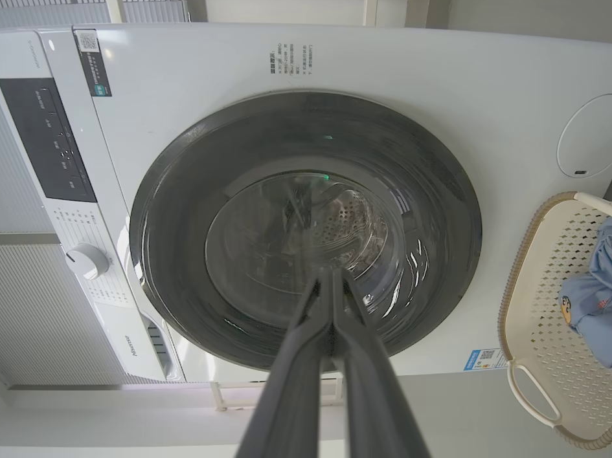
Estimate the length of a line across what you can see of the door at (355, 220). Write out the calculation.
Real size ≈ 43.7 cm
Opposite edges: (130, 249), (478, 205)
Size in pixels = sqrt((478 - 130)^2 + (249 - 205)^2) = 351 px
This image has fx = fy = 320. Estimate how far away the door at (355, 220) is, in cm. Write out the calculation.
Distance from the camera = focal length * real size / size in pixels = 320 * 43.7 / 351 = 39.8 cm
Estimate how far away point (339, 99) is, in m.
0.326
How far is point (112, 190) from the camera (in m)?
0.409
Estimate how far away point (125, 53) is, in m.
0.328
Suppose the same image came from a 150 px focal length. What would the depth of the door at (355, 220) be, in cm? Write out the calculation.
Distance from the camera = focal length * real size / size in pixels = 150 * 43.7 / 351 = 18.7 cm
